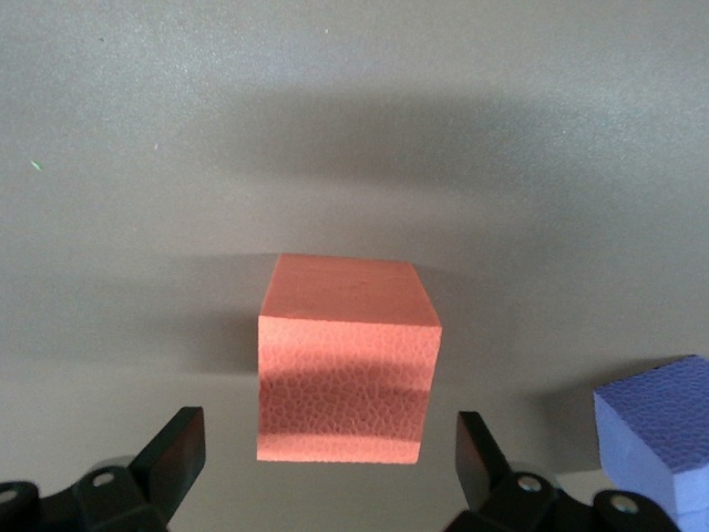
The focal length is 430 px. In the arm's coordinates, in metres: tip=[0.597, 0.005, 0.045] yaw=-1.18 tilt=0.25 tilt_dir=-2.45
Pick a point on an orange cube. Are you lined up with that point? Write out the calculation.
Orange cube: at (346, 367)
Going straight down, the gripper lands at: (331, 433)
Gap right in the picture ≈ 0.007 m
Gap up in the picture ≈ 0.035 m
Picture right, in the arm's axes = (cos(yaw), sin(yaw)) = (cos(-1.18), sin(-1.18)) = (0.381, -0.925)
Picture up, in the arm's axes = (-sin(yaw), cos(yaw)) = (0.925, 0.381)
Move = gap right × picture right + gap up × picture up = 0.007 × (0.381, -0.925) + 0.035 × (0.925, 0.381) = (0.035, 0.007) m
Goal = tip + move = (0.597, 0.005) + (0.035, 0.007) = (0.632, 0.012) m
Length of the move = √(0.035² + 0.007²) = 0.036 m
Lined up (within 0.02 m)? 0.036 ≥ 0.02, so no
